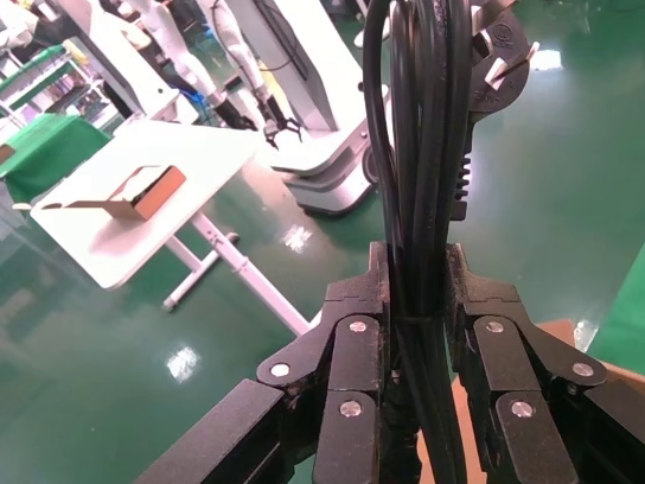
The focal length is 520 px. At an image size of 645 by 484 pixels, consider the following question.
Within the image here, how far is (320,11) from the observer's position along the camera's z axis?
2.157 meters

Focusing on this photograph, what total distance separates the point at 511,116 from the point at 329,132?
2.739 ft

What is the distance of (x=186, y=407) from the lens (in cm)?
201.3

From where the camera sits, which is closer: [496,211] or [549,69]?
[496,211]

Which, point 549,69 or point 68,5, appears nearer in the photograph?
point 549,69

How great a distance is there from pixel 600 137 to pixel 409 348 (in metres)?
2.092

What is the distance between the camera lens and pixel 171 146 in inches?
73.32

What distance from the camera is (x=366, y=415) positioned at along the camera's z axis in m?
0.093

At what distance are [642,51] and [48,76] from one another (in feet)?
16.816

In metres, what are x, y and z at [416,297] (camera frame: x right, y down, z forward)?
(0.028, 0.016, 0.149)

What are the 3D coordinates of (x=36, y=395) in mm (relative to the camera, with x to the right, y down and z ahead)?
(-1378, 751, 2662)

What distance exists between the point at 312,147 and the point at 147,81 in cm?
265.7

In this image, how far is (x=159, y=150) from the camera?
1.899 meters

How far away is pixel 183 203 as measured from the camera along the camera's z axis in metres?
1.492

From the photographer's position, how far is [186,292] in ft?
8.484

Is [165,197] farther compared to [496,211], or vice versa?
[496,211]

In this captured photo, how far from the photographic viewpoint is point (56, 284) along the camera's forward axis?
3.453 metres
